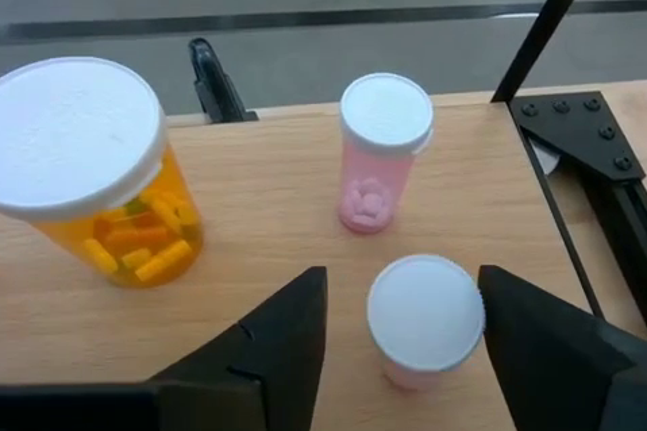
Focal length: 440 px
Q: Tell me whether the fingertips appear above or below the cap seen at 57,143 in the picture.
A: The fingertips appear below the cap seen at 57,143 in the picture.
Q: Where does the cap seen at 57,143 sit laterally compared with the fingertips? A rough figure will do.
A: I'd say 3 in left.
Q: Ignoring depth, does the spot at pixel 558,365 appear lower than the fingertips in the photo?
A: Yes.
